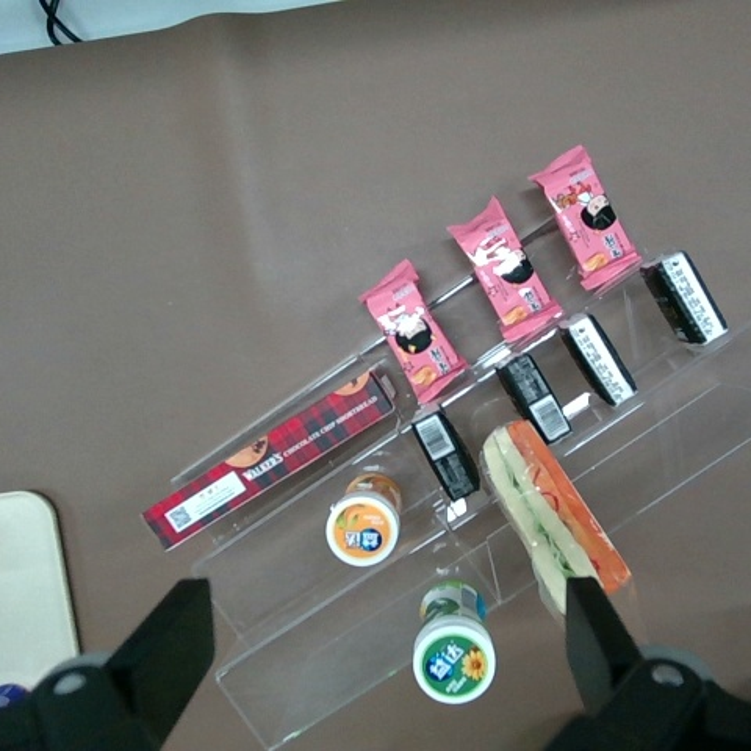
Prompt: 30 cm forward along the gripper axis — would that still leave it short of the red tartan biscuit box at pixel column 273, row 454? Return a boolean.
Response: true

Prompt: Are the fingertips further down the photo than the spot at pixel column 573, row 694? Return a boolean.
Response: false

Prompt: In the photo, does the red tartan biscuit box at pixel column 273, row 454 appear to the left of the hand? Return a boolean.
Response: true

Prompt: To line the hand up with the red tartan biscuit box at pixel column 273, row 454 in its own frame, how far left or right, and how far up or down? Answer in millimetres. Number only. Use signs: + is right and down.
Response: -128, 59

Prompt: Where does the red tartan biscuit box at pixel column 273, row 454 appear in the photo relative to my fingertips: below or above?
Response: above

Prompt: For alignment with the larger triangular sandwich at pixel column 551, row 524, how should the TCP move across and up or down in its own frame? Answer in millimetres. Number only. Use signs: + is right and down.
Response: 89, 79

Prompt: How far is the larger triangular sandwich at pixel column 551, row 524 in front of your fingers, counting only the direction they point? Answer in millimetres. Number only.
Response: 243

